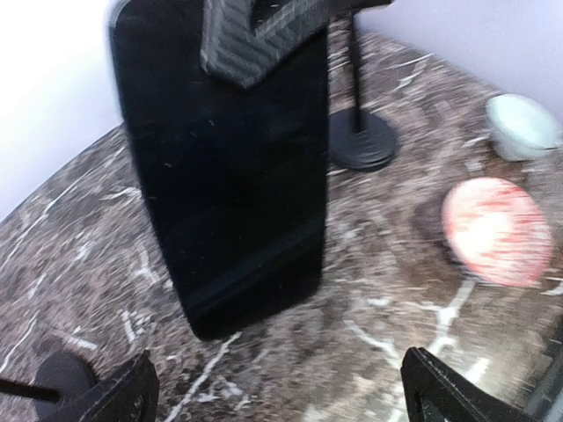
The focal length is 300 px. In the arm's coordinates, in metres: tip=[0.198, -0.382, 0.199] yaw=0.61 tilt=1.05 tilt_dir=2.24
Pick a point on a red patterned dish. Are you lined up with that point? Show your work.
Red patterned dish: pixel (495, 226)
Where the gripper would land, going straight down: (300, 390)
Gap right in the image: about 0.225 m
Gap up in the image: about 0.135 m
Image right, in the arm's axes = (cos(yaw), sin(yaw)) = (cos(0.61), sin(0.61)) = (0.820, 0.573)
Image up, in the arm's axes = (-sin(yaw), cos(yaw)) = (-0.573, 0.820)
Move = gap right * image right + gap up * image up = 0.225 * (0.820, 0.573) + 0.135 * (-0.573, 0.820) = (0.107, 0.240) m
Goal = tip + move = (0.198, -0.382) + (0.107, 0.240) = (0.305, -0.142) m
Length of the move = sqrt(0.107^2 + 0.240^2) = 0.263 m
Lined up (within 0.02 m)? 0.263 >= 0.02, so no
